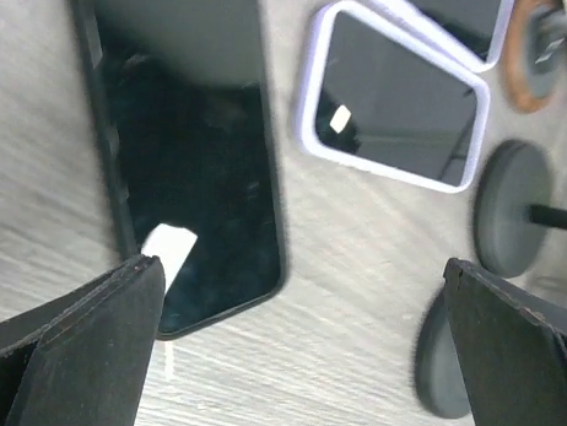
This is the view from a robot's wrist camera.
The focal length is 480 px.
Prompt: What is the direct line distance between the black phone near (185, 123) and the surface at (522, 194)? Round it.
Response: approximately 28 centimeters

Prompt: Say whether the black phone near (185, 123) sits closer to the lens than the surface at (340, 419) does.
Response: yes

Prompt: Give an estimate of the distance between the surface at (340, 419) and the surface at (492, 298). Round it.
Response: approximately 21 centimeters

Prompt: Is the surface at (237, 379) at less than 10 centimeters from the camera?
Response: no

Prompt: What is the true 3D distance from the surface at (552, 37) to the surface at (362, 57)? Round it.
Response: approximately 21 centimeters

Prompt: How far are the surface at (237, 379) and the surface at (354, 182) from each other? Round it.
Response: approximately 12 centimeters

